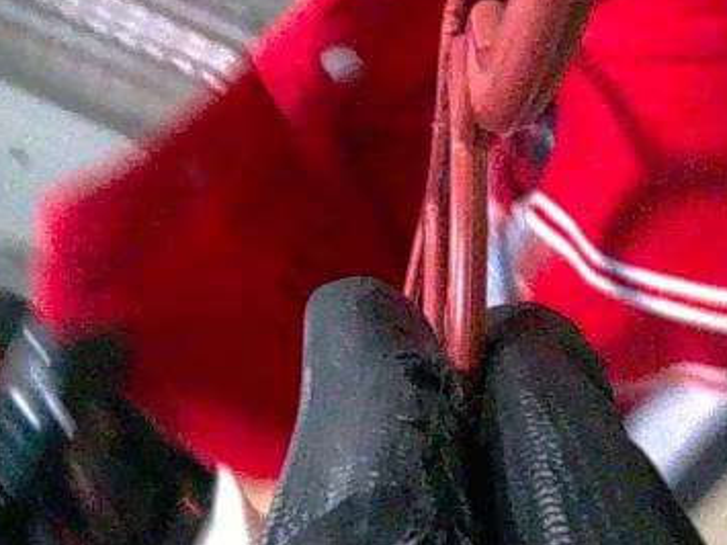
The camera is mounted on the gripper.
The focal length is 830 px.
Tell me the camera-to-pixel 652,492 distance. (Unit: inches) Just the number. 2.5
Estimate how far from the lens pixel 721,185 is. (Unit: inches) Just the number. 7.5
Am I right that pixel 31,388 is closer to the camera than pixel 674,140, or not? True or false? False
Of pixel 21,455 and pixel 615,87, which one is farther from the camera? pixel 21,455
